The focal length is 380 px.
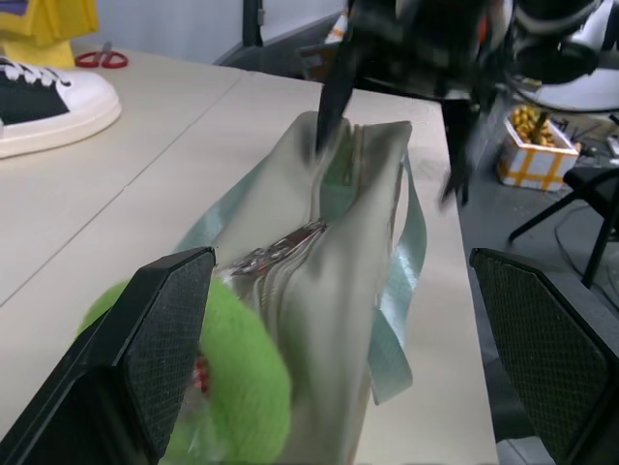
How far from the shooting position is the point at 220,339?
0.104m

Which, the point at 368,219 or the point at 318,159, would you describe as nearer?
the point at 368,219

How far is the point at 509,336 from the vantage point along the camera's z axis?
86mm

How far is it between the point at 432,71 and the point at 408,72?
0.046ft

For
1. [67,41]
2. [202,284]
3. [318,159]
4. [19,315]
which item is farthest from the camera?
[67,41]

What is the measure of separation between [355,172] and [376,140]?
22mm

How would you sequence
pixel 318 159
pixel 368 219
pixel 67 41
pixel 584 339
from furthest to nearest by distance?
pixel 67 41 → pixel 318 159 → pixel 368 219 → pixel 584 339

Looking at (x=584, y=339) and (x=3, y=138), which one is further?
(x=3, y=138)

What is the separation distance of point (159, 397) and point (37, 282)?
0.317 metres

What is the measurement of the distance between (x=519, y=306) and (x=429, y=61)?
17.8cm

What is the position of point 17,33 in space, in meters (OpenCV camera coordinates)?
(-0.455, -0.314, 0.583)

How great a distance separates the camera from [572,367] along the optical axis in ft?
0.213

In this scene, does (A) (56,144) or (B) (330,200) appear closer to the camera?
(B) (330,200)

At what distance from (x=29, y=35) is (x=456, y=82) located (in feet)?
2.218

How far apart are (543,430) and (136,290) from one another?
8.1 centimetres

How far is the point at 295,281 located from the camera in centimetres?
14.2

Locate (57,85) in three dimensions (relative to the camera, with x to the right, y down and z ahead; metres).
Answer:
(-0.313, -0.185, 0.464)

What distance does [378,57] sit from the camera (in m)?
0.225

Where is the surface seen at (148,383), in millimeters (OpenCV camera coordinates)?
(-27, 25, 64)

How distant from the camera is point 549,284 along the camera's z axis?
2.81 inches

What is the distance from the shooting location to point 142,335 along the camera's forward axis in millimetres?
63

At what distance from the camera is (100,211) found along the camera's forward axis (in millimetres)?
387

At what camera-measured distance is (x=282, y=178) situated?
21.1 centimetres
